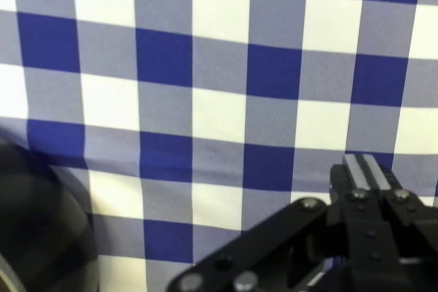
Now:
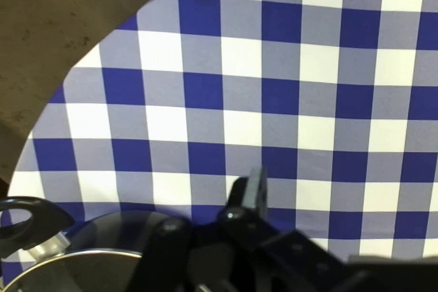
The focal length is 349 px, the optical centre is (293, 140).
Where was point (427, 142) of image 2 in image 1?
[393, 40]
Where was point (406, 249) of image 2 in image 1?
hidden
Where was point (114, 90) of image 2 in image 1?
out of view
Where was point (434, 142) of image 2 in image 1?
[403, 41]
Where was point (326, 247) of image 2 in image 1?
[240, 201]
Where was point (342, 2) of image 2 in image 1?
out of view
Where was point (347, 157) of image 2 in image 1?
[271, 56]
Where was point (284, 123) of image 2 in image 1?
out of view
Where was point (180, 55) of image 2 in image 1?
out of view
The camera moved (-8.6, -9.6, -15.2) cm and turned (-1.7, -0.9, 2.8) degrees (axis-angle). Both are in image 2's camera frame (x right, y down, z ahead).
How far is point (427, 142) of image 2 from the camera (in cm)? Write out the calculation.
In image 1: (393, 40)
Lens distortion: small
Corrected for the turn = (393, 40) rotated by (1.7, 0.9, -2.8) degrees = (395, 23)
Disparity in y = 23 - 142 = -119 px
Pixels from centre = 23 - 140 = -117 px
Depth = (focal length * move down - pixels from centre * move ahead) / disparity = (349 * (-9.6) - (-117) * (-15.2)) / (-119) = (-3350.4 - 1778.4) / (-119) = -5128.8 / (-119) = 43.1 cm
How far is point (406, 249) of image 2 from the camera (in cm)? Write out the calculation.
In image 1: hidden, so can't triangulate
Estimated depth ~ 47.7 cm
